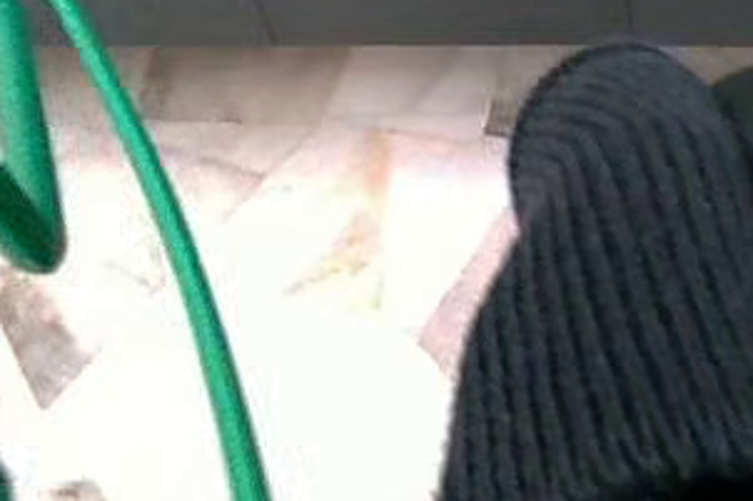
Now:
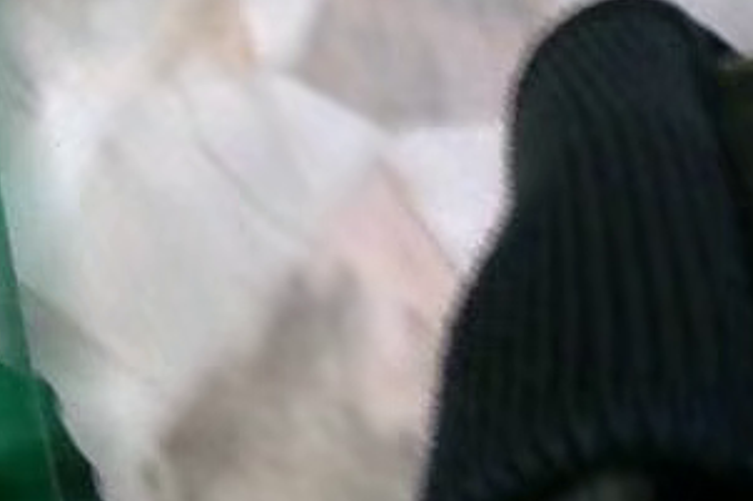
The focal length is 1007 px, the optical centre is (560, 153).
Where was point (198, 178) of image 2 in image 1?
[292, 411]
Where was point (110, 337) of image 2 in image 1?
out of view
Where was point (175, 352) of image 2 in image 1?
out of view
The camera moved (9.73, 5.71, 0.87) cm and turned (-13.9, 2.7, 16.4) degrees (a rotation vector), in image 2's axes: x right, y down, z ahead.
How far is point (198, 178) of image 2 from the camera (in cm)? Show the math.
Same point in image 1: (292, 411)
Lens distortion: small
Without the rotation = (292, 411) rotated by (13.9, -2.7, -16.4) degrees = (300, 235)
Parallax in x = 300 - 198 = 102 px
Pixels from centre = 300 - 560 = -260 px
Depth = (focal length * move right - pixels from centre * move ahead) / parallax = (1007 * 9.73 - (-260) * 0.87) / 102 = (9798.11 - (-226.2)) / 102 = 10024.31 / 102 = 98.3 cm
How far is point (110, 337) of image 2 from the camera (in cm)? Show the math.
Same point in image 1: out of view, so can't triangulate
Depth by eye ≈ 90.4 cm
